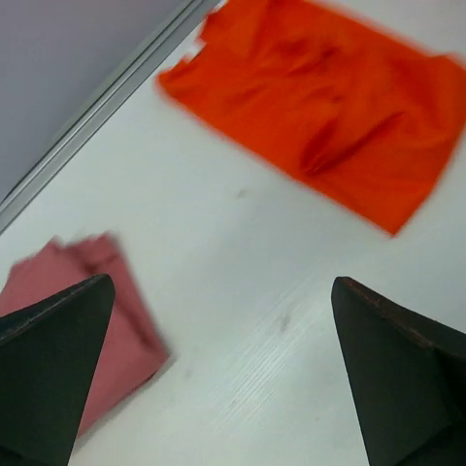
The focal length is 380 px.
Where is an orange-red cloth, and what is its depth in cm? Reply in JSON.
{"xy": [350, 109], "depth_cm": 43.3}
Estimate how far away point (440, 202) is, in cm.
39.5
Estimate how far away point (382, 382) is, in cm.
9.9
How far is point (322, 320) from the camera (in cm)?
40.5
